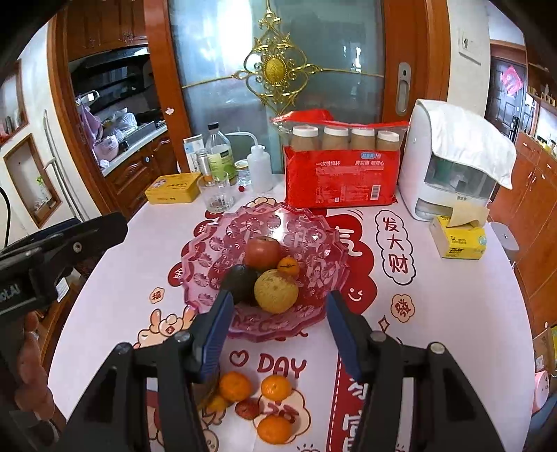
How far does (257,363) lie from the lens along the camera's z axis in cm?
28.1

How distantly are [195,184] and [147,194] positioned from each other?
181mm

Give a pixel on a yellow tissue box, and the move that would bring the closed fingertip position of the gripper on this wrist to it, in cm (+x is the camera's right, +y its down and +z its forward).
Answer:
(460, 240), offset (39.6, -3.4, 21.3)

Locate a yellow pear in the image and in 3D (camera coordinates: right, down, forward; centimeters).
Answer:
(276, 291), at (-0.4, 7.4, 29.4)

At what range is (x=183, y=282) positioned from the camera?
0.309m

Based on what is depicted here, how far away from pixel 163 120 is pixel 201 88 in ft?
5.067

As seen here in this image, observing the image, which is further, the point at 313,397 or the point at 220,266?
the point at 220,266

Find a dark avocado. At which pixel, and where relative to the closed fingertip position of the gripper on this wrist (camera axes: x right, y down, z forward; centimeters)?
(240,282), offset (-6.1, 3.2, 19.5)

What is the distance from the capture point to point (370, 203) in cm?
50.2

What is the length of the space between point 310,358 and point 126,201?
1519mm

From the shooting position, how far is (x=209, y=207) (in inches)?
20.98

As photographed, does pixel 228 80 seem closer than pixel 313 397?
No

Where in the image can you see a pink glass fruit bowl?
(209,250)

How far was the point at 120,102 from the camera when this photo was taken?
1.281 metres

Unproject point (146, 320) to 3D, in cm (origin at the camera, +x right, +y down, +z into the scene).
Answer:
(-25.7, 15.8, 33.3)

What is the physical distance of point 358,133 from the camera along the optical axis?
40.1 centimetres

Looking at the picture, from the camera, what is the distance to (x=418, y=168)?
0.391 meters

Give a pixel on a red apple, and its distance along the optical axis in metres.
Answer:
(262, 253), 0.363 metres

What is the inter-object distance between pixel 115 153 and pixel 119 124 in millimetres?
289

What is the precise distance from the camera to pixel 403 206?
1.669 feet

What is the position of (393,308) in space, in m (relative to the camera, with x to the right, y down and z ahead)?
(0.200, 0.122, 0.321)

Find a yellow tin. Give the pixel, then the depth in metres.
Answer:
(172, 190), 0.565 metres

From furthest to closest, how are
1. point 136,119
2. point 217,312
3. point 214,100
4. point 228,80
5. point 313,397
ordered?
point 136,119 > point 214,100 > point 228,80 > point 313,397 > point 217,312
